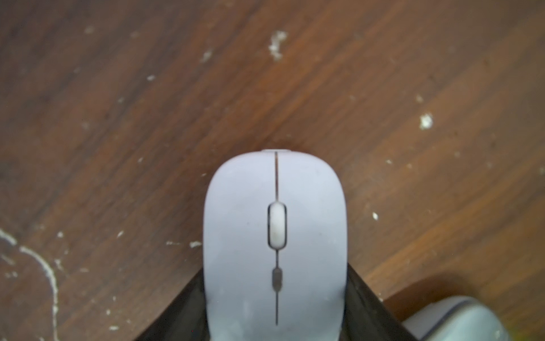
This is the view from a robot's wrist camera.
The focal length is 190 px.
How far from the camera would you say pixel 497,86 is in cm? Leave out the unit.
Answer: 8.2
What is the Euclidean distance between pixel 209,240 and pixel 497,86 in cm? Leave out the unit.
Answer: 13.4
Estimate how far pixel 284,280 lies from pixel 401,22 in the physical scene. Use cm. Leave out the unit.
Answer: 10.5
the depth at pixel 284,280 in cm? Leave out the unit.
Answer: 7.2
